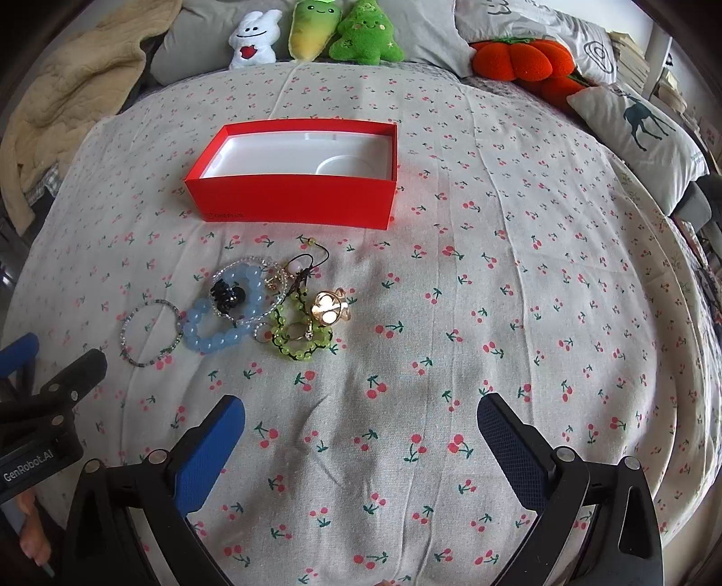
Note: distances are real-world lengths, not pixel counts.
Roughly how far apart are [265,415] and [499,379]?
159mm

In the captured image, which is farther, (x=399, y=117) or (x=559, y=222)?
(x=399, y=117)

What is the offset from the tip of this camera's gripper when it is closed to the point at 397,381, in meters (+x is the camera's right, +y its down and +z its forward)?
(0.021, 0.005, 0.044)

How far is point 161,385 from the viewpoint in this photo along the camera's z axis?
15.6 centimetres

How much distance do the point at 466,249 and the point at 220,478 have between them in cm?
25.3

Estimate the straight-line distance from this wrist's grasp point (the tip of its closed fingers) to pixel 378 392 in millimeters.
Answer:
41

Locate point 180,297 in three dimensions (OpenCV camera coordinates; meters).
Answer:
(-0.148, -0.016, 0.191)

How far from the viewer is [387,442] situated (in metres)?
0.149

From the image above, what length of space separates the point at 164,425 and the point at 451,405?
193mm

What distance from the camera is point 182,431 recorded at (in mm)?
144

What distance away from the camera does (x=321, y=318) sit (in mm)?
187

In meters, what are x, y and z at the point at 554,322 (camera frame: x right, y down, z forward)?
(0.167, 0.005, 0.201)

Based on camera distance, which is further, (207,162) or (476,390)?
(207,162)

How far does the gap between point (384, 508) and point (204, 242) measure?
0.814 ft

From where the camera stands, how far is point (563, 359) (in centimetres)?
18.5

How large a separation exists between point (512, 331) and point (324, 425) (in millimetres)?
155

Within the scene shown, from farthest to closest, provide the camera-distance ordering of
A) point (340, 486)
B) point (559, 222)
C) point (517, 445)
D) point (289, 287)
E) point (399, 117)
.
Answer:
point (399, 117)
point (559, 222)
point (289, 287)
point (340, 486)
point (517, 445)

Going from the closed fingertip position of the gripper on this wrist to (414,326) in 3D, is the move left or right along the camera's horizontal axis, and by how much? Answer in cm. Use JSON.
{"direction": "right", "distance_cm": 3.5}

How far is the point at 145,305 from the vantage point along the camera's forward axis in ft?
0.601

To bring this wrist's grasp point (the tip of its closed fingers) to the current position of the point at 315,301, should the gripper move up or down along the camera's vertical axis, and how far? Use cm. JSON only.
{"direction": "up", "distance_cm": 4.7}

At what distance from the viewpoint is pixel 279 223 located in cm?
22.7

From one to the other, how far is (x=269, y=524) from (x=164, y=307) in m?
0.179

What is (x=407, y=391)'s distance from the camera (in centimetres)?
17.0

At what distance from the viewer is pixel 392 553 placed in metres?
0.116

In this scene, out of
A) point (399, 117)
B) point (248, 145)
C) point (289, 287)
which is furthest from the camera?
point (399, 117)

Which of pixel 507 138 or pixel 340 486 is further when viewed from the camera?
pixel 507 138

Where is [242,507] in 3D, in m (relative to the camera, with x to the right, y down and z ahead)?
(-0.070, 0.112, 0.125)
